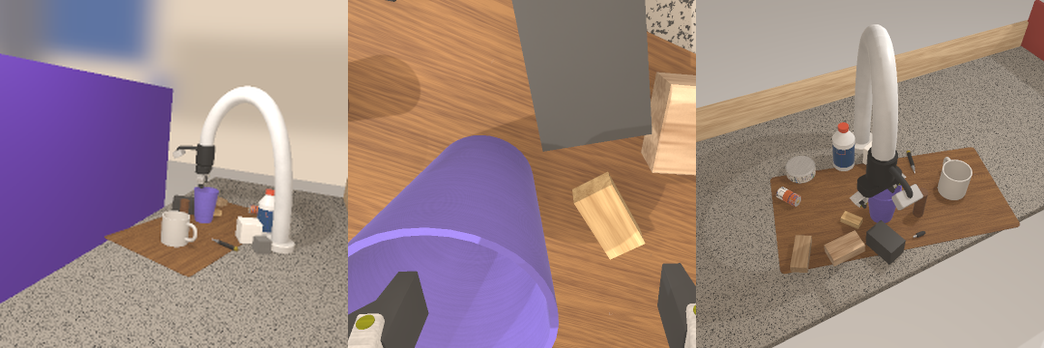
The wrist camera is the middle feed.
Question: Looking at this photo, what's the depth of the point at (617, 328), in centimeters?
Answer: 30 centimeters.

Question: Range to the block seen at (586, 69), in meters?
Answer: 0.16 meters.

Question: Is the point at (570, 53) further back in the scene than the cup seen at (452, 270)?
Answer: Nope.

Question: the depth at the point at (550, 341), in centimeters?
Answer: 15 centimeters.

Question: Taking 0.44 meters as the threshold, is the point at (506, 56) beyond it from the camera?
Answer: Nope.

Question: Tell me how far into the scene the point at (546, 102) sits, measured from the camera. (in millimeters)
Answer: 163 millimeters.

